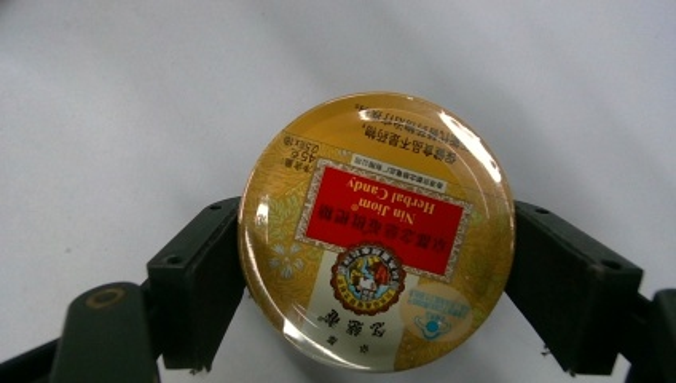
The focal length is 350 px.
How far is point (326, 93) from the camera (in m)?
0.107
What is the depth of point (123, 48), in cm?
10.2
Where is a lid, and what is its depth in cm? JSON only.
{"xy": [377, 213], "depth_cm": 8.5}
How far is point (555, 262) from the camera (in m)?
0.072
